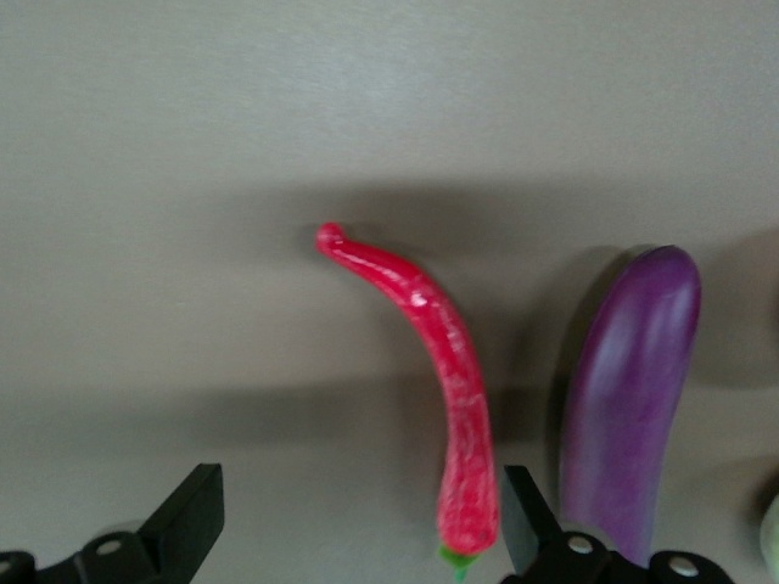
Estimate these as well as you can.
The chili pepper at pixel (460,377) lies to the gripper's right.
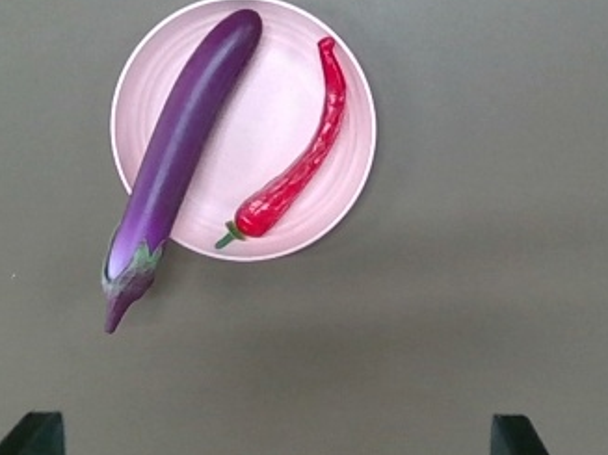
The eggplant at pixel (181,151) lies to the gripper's left.
